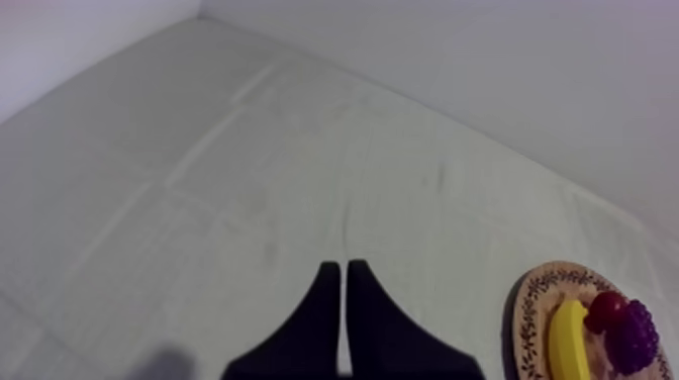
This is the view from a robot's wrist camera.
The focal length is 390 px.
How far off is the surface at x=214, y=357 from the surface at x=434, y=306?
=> 20.4 centimetres.
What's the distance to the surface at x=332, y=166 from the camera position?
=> 46.7 centimetres.
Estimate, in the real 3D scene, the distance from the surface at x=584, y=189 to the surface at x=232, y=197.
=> 63.4 centimetres.
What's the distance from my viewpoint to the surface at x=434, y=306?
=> 35.1 centimetres.
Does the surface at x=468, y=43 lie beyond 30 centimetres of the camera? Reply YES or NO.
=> YES.
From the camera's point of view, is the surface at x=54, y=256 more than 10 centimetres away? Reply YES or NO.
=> YES.
